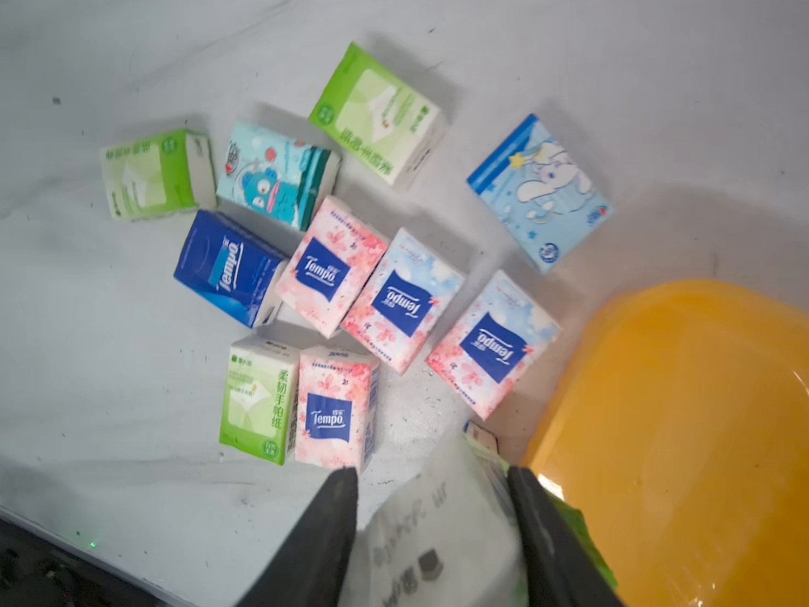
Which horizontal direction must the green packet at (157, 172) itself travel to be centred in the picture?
right
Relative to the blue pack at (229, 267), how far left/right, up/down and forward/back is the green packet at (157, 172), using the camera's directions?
0.054 meters left; 0.063 meters up; 0.005 meters forward
